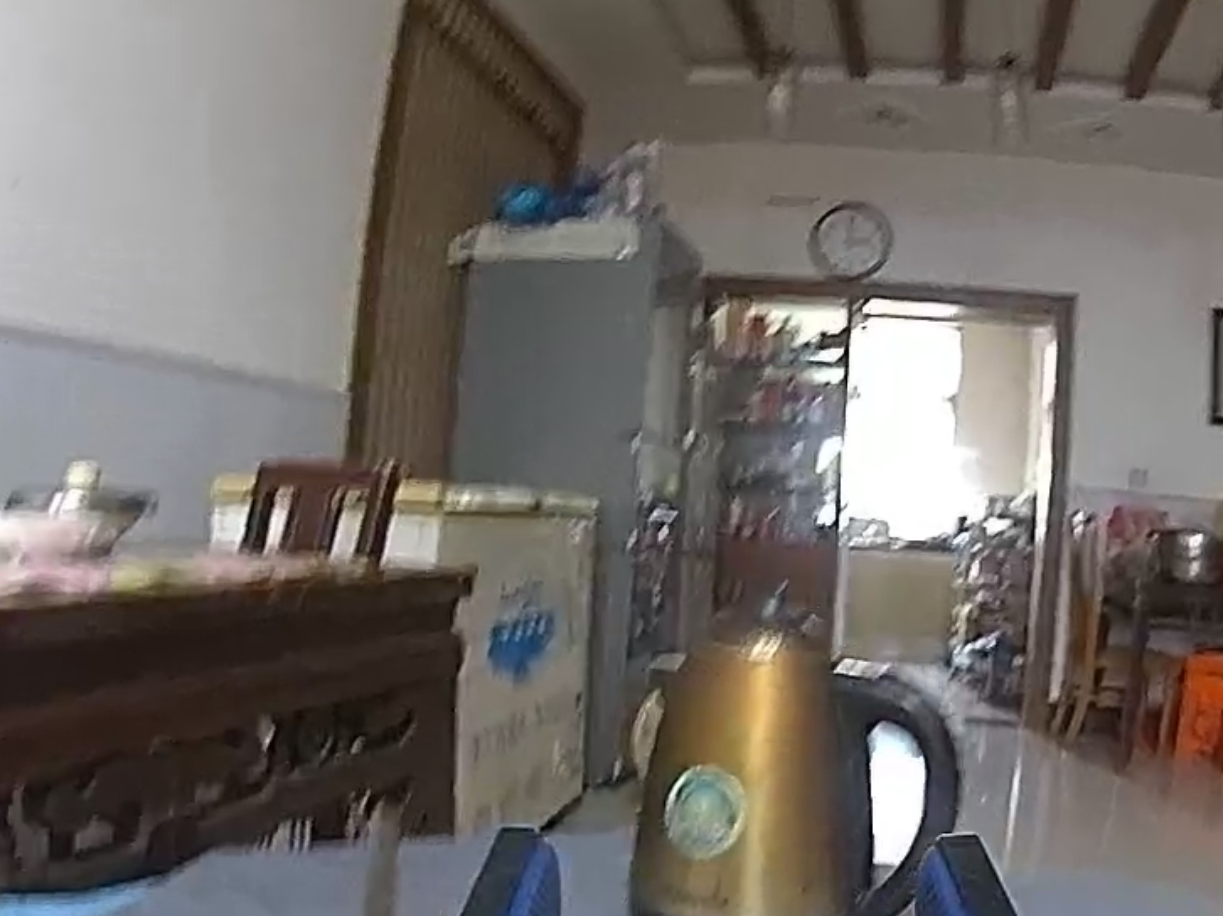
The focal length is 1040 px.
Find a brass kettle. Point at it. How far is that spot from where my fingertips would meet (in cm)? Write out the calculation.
Where the fingertips would meet: pixel (734, 867), depth ≈ 12.9 cm
Brass kettle: pixel (760, 827), depth ≈ 60.0 cm
Forward = object depth − fingertip depth = 60.0 − 12.9 = 47.1 cm
Right of the fingertips ≈ 2.0 cm
Down from the fingertips ≈ 10.8 cm
Total distance = √(forward² + right² + down²) = √(47.1² + 2.0² + 10.8²) = 48.4 cm
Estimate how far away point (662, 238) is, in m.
3.073
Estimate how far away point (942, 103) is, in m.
3.951
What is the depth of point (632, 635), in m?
3.124
